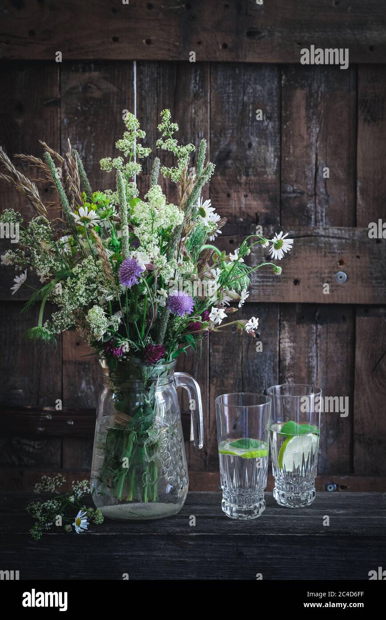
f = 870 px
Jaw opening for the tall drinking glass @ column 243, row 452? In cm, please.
~5.7 cm
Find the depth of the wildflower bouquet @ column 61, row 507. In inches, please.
~42.2 in
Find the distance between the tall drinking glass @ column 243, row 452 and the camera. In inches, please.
~39.9 in
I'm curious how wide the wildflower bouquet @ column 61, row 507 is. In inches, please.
~3.5 in
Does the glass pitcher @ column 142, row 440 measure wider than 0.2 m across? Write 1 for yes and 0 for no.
0
